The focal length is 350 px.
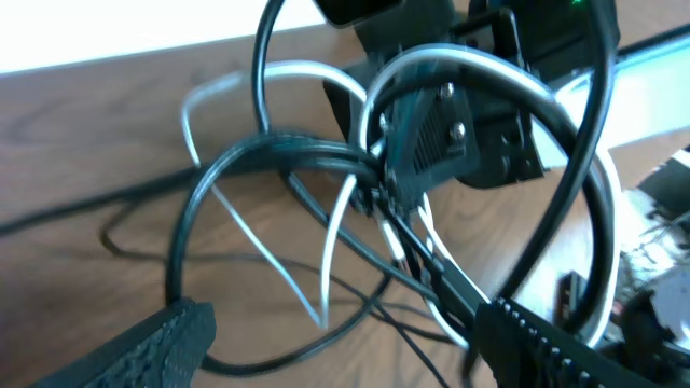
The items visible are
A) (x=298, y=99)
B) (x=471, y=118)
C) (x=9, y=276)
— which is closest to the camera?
(x=471, y=118)

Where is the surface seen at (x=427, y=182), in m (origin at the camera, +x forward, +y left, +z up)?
(0.143, -0.033, 0.005)

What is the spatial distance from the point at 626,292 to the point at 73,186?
2.832 m

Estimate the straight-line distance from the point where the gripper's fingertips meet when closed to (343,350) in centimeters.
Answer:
28.7

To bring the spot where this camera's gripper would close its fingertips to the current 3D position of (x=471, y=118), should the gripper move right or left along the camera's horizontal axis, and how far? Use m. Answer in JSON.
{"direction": "right", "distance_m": 0.058}

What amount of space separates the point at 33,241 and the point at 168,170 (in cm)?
14.4

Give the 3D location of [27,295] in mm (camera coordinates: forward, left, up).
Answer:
(279, 258, -82)

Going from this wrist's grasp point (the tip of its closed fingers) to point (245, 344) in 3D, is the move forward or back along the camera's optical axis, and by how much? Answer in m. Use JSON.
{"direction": "forward", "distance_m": 0.225}

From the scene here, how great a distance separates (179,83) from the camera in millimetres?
525

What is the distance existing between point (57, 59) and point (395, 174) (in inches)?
21.19

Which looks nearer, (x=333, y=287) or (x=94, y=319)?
(x=94, y=319)

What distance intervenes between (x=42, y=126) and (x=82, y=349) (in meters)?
0.264

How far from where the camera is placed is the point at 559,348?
70 mm

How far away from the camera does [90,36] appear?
1.522 feet

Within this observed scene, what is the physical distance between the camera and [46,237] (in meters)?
0.313

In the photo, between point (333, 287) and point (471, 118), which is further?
point (333, 287)

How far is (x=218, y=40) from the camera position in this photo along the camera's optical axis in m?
0.651

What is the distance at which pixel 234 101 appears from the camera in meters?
0.549

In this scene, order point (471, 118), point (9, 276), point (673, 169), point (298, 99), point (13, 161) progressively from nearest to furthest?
point (471, 118)
point (9, 276)
point (13, 161)
point (298, 99)
point (673, 169)

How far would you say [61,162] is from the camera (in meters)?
0.367

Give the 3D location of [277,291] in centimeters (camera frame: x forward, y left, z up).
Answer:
(36.8, 7.3, -10.2)

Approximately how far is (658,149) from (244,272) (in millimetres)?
873

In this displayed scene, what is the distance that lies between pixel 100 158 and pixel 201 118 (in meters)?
0.145

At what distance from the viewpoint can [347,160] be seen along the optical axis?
12.6 centimetres

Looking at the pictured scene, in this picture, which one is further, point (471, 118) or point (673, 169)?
point (673, 169)

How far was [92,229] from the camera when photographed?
334 mm

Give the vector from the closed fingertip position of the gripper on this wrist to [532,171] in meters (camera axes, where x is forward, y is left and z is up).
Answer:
(0.151, -0.131, 0.050)
